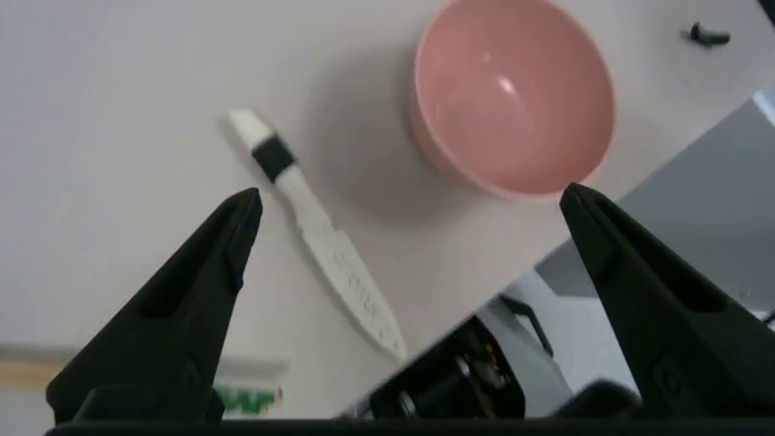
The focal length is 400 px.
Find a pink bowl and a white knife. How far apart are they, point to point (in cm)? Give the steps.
Pink bowl: at (511, 93), depth ≈ 33.0 cm
White knife: at (322, 236), depth ≈ 28.6 cm
Gap in the image plane ≈ 19.0 cm
Depth gap = 33.0 - 28.6 = 4.4 cm
Straight-line distance = √(gap in the image plane² + depth gap²) = √(19.0² + 4.4²) = 19.5 cm
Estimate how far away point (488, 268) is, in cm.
32.2
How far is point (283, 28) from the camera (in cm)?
31.1
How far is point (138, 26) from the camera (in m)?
0.29
